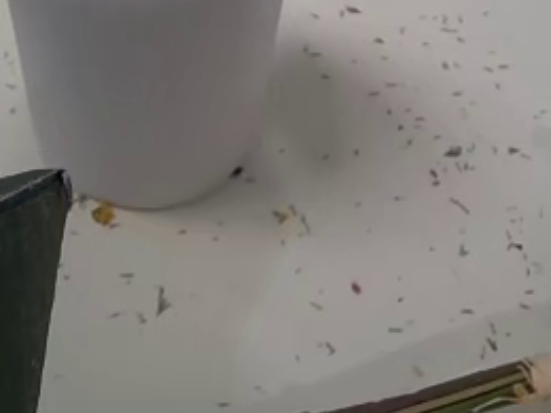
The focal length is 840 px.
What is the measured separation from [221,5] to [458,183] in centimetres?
13.8

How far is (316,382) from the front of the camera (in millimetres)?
258

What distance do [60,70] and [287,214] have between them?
0.097 meters

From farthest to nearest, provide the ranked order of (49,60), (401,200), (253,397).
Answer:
(401,200) → (253,397) → (49,60)

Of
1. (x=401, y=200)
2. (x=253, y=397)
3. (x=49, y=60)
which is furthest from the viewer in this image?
(x=401, y=200)

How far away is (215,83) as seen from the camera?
0.719 feet

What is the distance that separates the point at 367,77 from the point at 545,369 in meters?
0.124

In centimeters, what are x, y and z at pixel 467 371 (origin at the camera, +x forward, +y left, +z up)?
(26.7, -5.9, -5.0)

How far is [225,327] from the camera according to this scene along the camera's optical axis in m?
0.262

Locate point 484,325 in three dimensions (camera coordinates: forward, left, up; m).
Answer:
(0.276, -0.066, -0.037)

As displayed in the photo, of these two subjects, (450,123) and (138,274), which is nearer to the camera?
(138,274)

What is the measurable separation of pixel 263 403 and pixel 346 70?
0.128 meters

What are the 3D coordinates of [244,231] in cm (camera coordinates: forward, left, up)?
(27.7, 1.0, -0.8)

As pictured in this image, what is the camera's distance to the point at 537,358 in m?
0.248

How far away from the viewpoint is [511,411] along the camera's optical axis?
26.3 cm

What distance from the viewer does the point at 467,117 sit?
12.37 inches

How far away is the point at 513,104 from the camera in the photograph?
1.053 feet

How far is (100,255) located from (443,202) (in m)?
0.118

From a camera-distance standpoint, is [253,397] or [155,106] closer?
[155,106]

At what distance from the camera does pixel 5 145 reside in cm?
27.8

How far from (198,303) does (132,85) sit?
0.082 m

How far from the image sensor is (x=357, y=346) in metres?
0.265

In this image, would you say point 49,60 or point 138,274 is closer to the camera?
point 49,60
